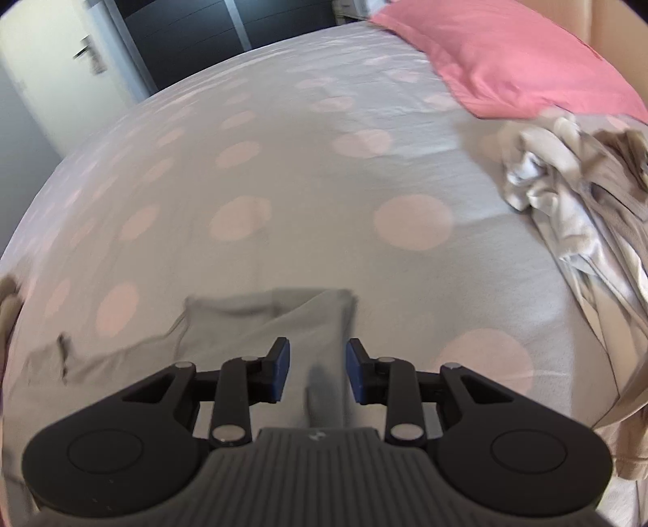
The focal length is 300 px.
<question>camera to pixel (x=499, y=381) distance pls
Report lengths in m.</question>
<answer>About 0.167 m.</answer>
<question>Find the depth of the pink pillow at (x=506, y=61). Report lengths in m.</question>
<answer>It's roughly 0.328 m from the lens.</answer>
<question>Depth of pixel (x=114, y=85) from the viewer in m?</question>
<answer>The camera is 1.518 m from pixel (x=114, y=85).</answer>
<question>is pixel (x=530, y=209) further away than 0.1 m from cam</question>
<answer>Yes.</answer>
